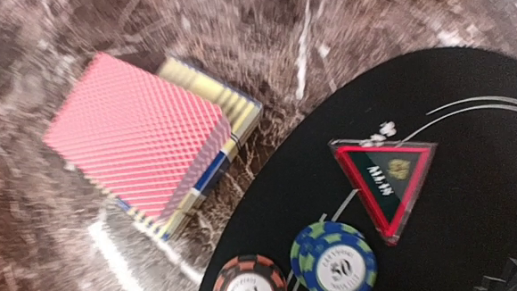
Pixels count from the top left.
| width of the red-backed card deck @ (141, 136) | 64 mm |
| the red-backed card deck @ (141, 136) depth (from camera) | 148 mm |
